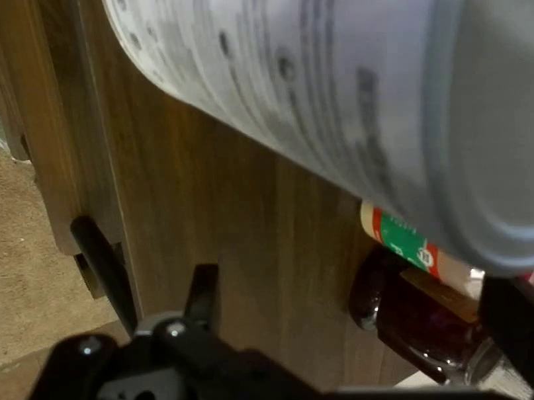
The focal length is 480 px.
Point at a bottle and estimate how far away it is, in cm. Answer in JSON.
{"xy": [423, 318], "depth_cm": 26.7}
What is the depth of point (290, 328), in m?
0.30
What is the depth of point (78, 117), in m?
0.52
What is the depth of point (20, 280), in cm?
139.8
